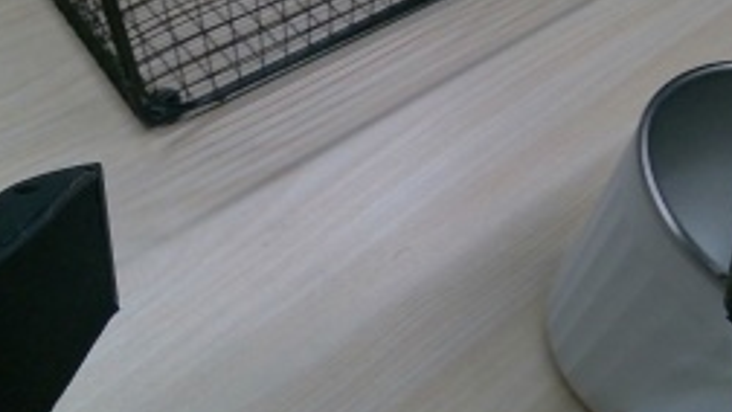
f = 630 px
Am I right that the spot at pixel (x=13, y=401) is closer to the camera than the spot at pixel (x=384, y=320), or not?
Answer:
Yes
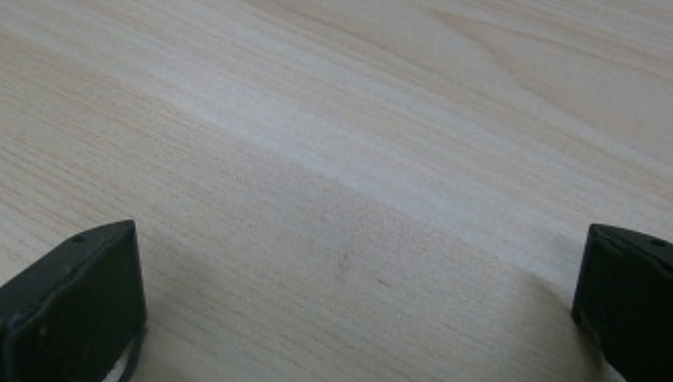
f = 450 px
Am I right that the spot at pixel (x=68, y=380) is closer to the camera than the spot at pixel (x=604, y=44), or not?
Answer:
Yes
